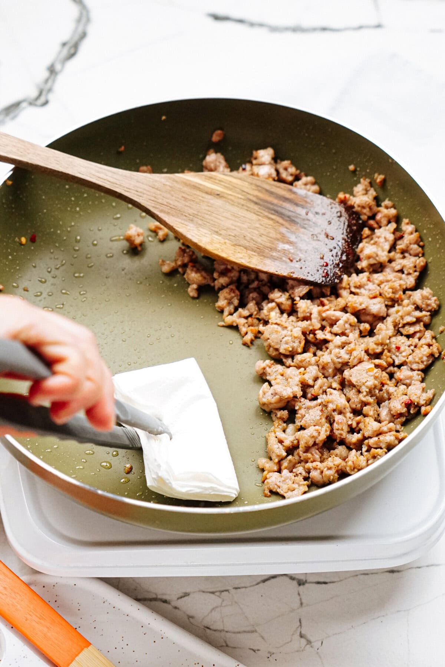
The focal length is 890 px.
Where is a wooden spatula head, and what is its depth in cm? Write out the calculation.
Position in the image: (260, 225)
Opposite edges: (142, 195), (354, 249)
Span in pixels = √((354 − 142)² + (249 − 195)²) = 219 px
True span ≈ 13.0 cm
Distance = focal length × true span ÷ span in pixels = 890 × 13.0 ÷ 219 = 52.8 cm
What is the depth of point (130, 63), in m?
0.612
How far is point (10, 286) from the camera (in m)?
0.537
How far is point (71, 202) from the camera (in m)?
0.556
